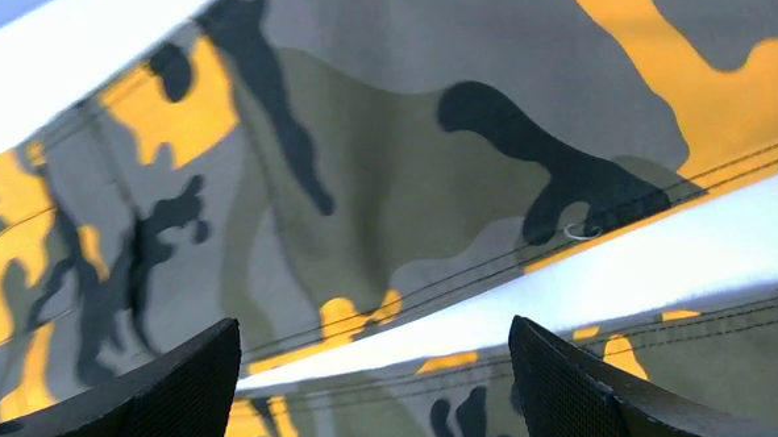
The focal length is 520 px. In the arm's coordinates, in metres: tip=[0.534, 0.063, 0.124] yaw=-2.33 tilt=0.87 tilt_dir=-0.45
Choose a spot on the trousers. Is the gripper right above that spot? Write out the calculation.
Trousers: pixel (395, 140)
Going straight down, the gripper lands at: (449, 291)
Gap right in the image: about -0.026 m
Gap up in the image: about 0.074 m
Image right, in the arm's axes = (cos(yaw), sin(yaw)) = (cos(-2.33), sin(-2.33)) = (-0.688, -0.725)
Image up, in the arm's axes = (-sin(yaw), cos(yaw)) = (0.725, -0.688)
Move = gap right * image right + gap up * image up = -0.026 * (-0.688, -0.725) + 0.074 * (0.725, -0.688) = (0.072, -0.032) m
Goal = tip + move = (0.534, 0.063) + (0.072, -0.032) = (0.606, 0.031) m
Distance to move = sqrt(0.072^2 + (-0.032)^2) = 0.079 m
Lined up (within 0.02 m)? 0.079 >= 0.02, so no
